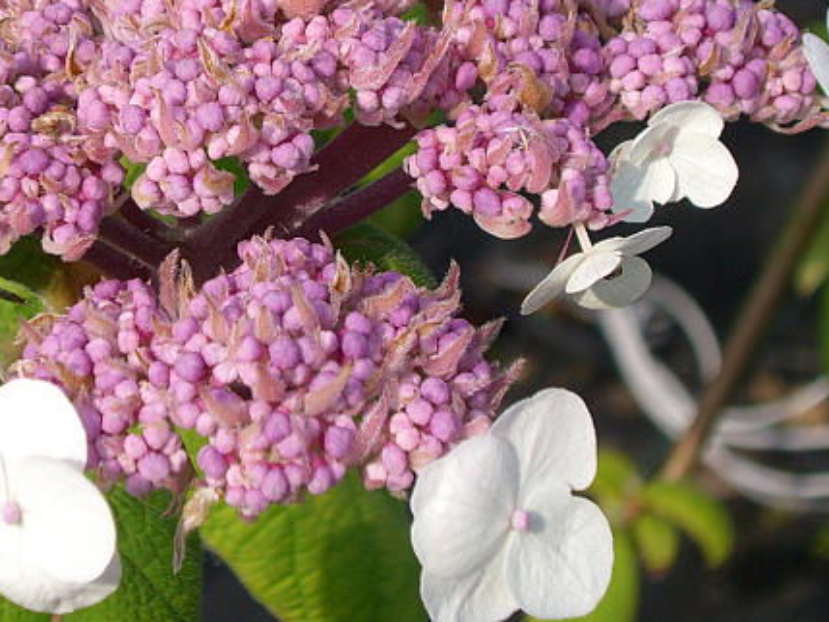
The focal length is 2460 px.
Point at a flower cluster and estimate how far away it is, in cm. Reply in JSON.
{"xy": [271, 373], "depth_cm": 31.0}
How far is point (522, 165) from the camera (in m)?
0.323
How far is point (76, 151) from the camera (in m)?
0.324
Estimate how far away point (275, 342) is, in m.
0.311
